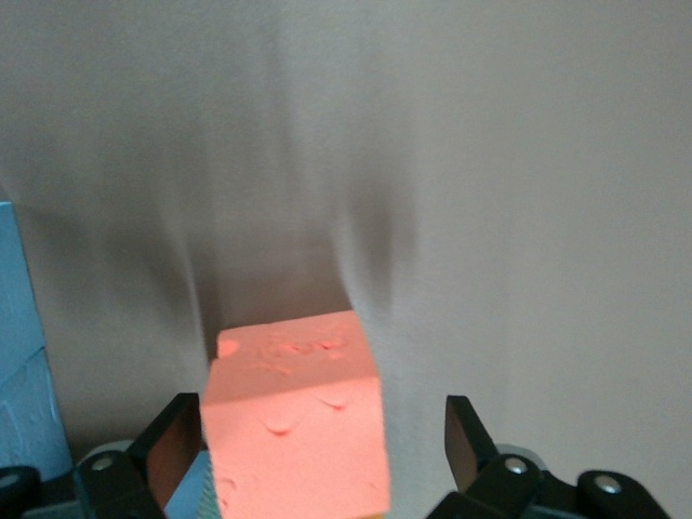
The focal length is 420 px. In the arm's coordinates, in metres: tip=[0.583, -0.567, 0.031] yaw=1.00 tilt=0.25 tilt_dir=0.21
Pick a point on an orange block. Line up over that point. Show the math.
Orange block: at (292, 404)
Spot straight below the gripper: (323, 422)
Gap right in the image ≈ -0.012 m
Gap up in the image ≈ 0.024 m
Image right, in the arm's axes = (cos(yaw), sin(yaw)) = (cos(1.00), sin(1.00)) = (0.540, 0.841)
Image up, in the arm's axes = (-sin(yaw), cos(yaw)) = (-0.841, 0.540)
Move = gap right × image right + gap up × image up = -0.012 × (0.540, 0.841) + 0.024 × (-0.841, 0.540) = (-0.027, 0.003) m
New position = tip + move = (0.583, -0.567) + (-0.027, 0.003) = (0.556, -0.564) m
Length of the move = √((-0.027)² + 0.003²) = 0.027 m
Lined up before the move (within 0.02 m)? 0.027 ≥ 0.02, so no
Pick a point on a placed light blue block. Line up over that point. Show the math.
Placed light blue block: at (32, 433)
Spot straight below the gripper: (323, 422)
Gap right in the image ≈ -0.117 m
Gap up in the image ≈ -0.005 m
Image right, in the arm's axes = (cos(yaw), sin(yaw)) = (cos(1.00), sin(1.00)) = (0.540, 0.841)
Image up, in the arm's axes = (-sin(yaw), cos(yaw)) = (-0.841, 0.540)
Move = gap right × image right + gap up × image up = -0.117 × (0.540, 0.841) + (-0.005) × (-0.841, 0.540) = (-0.059, -0.101) m
New position = tip + move = (0.583, -0.567) + (-0.059, -0.101) = (0.524, -0.668) m
Length of the move = √((-0.059)² + (-0.101)²) = 0.117 m
Lined up before the move (within 0.02 m)? 0.117 ≥ 0.02, so no
